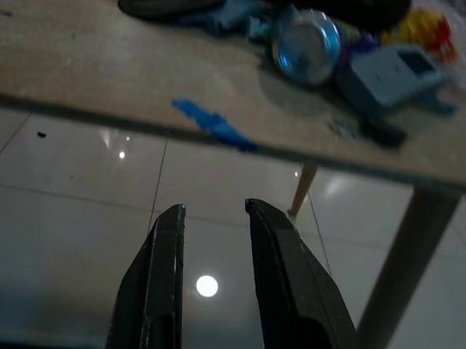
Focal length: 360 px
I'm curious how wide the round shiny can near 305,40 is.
7.0cm

